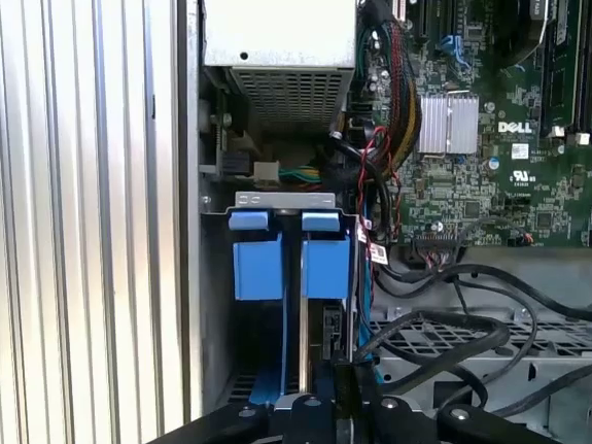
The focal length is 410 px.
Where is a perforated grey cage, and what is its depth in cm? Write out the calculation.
Location: (284, 50)
Edge pixels: (220, 65), (354, 65)
Span in pixels = 354 − 220 = 134 px
Actual span ≈ 5.5 cm
Depth = focal length × actual span ÷ span in pixels = 410 × 5.5 ÷ 134 = 16.8 cm
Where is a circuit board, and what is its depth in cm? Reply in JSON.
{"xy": [568, 190], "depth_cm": 31.8}
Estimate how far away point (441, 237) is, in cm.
31.8
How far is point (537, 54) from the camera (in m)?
0.306
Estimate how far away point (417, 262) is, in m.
0.321
